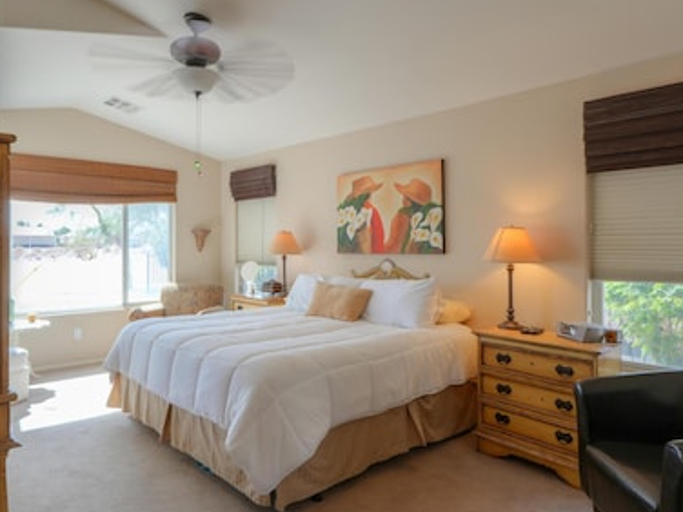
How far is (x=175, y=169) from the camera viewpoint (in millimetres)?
5636

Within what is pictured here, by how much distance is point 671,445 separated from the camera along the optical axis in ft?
5.45

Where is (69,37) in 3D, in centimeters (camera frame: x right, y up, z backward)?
(-183, 147, -302)

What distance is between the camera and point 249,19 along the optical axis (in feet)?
9.63

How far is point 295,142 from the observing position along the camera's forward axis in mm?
5073

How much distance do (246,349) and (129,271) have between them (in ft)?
11.2

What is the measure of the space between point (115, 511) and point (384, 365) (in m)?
1.59

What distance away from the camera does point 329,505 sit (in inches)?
97.5

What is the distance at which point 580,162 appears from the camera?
10.6ft

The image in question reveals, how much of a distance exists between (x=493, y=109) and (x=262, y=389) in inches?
104

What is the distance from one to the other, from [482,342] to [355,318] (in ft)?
3.23

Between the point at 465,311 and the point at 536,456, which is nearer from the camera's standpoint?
the point at 536,456

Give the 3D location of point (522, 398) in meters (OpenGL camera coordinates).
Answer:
(1.05, -0.84, -2.98)

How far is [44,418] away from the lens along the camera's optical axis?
11.4 feet

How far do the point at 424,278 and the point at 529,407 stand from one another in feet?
4.39

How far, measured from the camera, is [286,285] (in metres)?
5.28

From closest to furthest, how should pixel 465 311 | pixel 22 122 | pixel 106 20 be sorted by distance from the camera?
pixel 106 20 < pixel 465 311 < pixel 22 122

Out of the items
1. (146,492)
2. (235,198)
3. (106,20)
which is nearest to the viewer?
(146,492)

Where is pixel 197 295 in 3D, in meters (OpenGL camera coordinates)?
(-1.70, -0.45, -5.46)

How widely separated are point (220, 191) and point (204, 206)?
0.31 m

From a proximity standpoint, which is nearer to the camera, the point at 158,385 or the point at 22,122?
the point at 158,385

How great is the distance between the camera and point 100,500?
2414mm

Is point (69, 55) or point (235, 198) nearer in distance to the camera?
point (69, 55)
